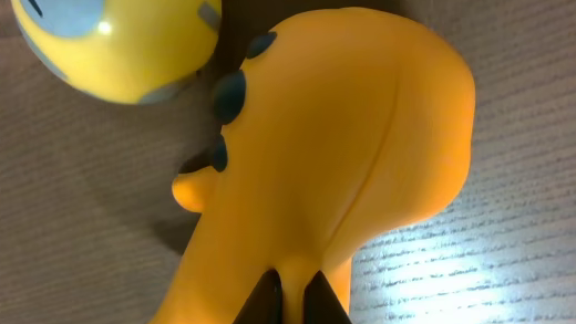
Prompt: How far is the surface at (232,115) from me, looking through this camera (centimeters)? No need to be exact.
Response: 10

Prompt: How far back from the lens is the surface at (554,127) (centimeters)? No need to be exact.
Response: 13

Prompt: Distance from camera: which is greater, the surface at (285,56) or the surface at (99,166)?
Response: surface at (99,166)

Prompt: Estimate the distance that separates the surface at (285,56) and the surface at (146,246). In centimeters, please. No need to be exact.
Response: 12

Prompt: Relative to the camera, is the surface at (146,246) farther off than the surface at (330,54)?
Response: yes

